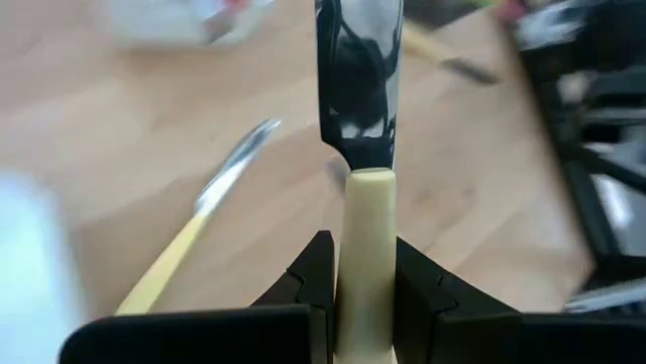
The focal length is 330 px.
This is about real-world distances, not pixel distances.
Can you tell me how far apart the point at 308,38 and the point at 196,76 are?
127 millimetres

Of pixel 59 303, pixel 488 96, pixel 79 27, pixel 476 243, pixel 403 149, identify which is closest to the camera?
pixel 59 303

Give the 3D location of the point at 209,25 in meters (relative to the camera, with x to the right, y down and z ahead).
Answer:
(-0.092, -0.127, 0.258)

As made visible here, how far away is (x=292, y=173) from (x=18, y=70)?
0.22m

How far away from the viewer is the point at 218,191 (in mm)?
282

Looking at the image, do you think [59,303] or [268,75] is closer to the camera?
[59,303]

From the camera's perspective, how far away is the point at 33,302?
21.7 cm

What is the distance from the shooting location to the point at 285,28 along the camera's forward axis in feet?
1.09

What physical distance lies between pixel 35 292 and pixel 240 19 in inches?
9.80

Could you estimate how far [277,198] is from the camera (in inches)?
12.23

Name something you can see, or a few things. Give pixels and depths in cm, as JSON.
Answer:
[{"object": "cream-handled metal knife", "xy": [359, 91], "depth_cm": 7.7}]

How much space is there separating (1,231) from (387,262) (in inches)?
10.44

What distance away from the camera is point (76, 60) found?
0.24 metres

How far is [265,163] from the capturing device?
30.9cm

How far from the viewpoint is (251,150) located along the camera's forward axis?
30.3cm

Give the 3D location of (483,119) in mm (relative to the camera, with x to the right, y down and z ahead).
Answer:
(230, -95, 471)

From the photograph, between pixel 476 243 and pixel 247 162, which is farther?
pixel 476 243

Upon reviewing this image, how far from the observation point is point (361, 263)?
79 millimetres
